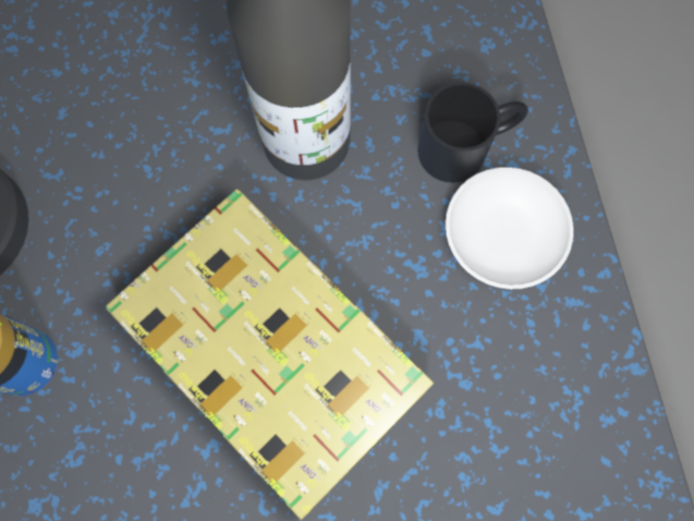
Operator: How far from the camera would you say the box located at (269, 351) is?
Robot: 63.5 cm
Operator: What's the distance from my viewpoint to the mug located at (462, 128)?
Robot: 75.5 cm
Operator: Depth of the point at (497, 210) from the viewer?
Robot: 73.2 cm
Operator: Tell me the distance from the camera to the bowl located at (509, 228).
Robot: 72.7 cm
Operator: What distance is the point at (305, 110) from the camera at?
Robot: 60.1 cm
